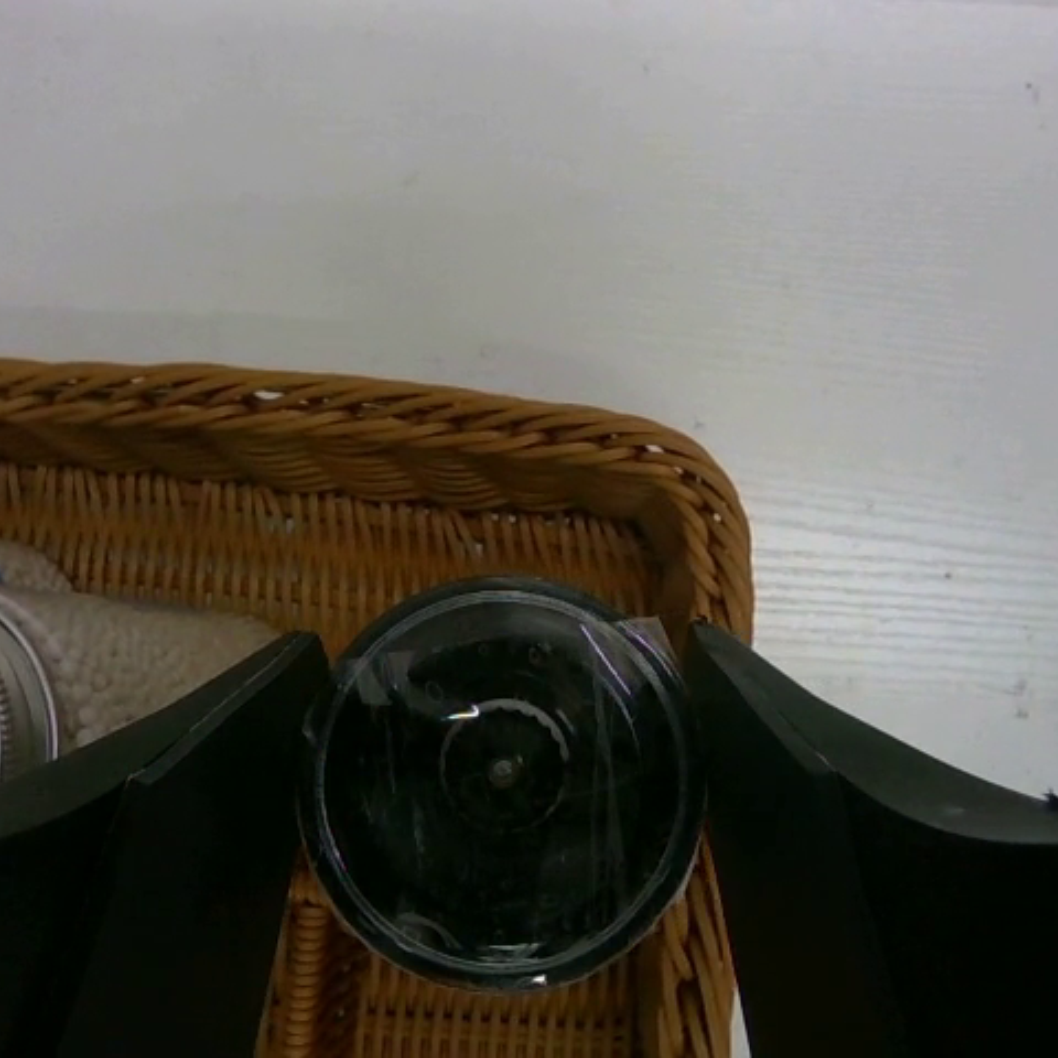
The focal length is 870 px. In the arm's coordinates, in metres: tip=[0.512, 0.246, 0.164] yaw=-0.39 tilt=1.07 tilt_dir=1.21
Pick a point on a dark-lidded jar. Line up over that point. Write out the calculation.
Dark-lidded jar: pixel (497, 796)
Where the gripper would land: (503, 649)
Offset right in the picture ≈ 0.000 m
Offset up in the picture ≈ -0.023 m
Picture right, in the arm's axes = (cos(yaw), sin(yaw)) = (cos(-0.39), sin(-0.39)) = (0.925, -0.380)
Picture up, in the arm's axes = (-sin(yaw), cos(yaw)) = (0.380, 0.925)
Move = offset right × picture right + offset up × picture up = 0.000 × (0.925, -0.380) + (-0.023) × (0.380, 0.925) = (-0.009, -0.021) m
Goal = tip + move = (0.512, 0.246) + (-0.009, -0.021) = (0.503, 0.225) m
Length of the move = √((-0.009)² + (-0.021)²) = 0.023 m
Lined up before moving (within 0.02 m)? 0.023 ≥ 0.02, so no
